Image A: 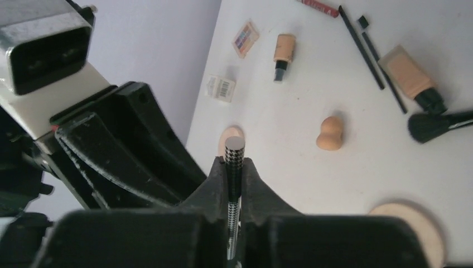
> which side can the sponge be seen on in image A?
right
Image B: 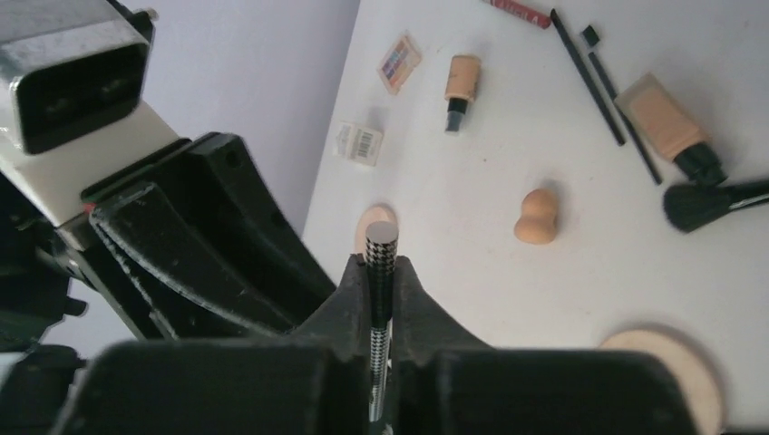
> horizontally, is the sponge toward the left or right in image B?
right
